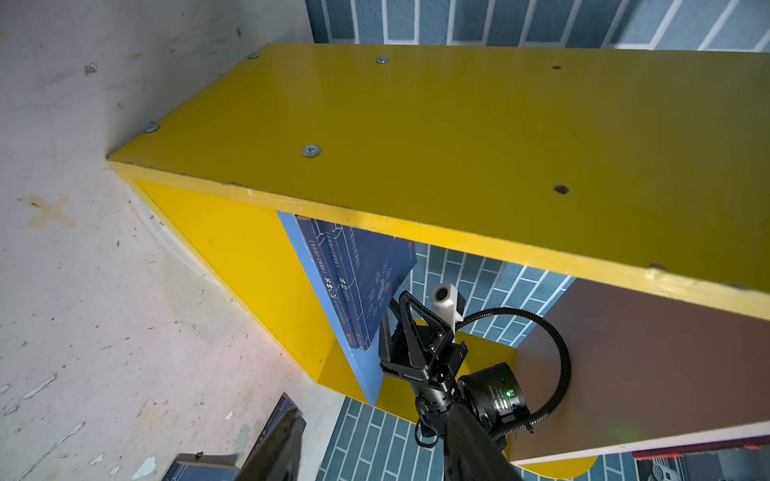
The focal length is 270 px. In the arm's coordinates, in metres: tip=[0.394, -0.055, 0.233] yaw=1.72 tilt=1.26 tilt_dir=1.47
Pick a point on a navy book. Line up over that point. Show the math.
Navy book: pixel (317, 243)
Spot straight below the gripper: (2, 273)
Error right in the image ≈ 0.073 m
Error up in the image ≈ 0.001 m
Image right, in the arm's axes = (cos(yaw), sin(yaw)) = (cos(1.72), sin(1.72)) = (-0.149, 0.989)
Image up, in the arm's axes = (-sin(yaw), cos(yaw)) = (-0.989, -0.149)
Move = error right * image right + error up * image up = 0.073 * (-0.149, 0.989) + 0.001 * (-0.989, -0.149) = (-0.012, 0.072) m
Target = tip + move = (0.394, -0.055) + (-0.012, 0.072) = (0.382, 0.017) m
Distance to move = sqrt((-0.012)^2 + 0.072^2) = 0.073 m
Lined up before the move (within 0.02 m)? 0.073 >= 0.02, so no
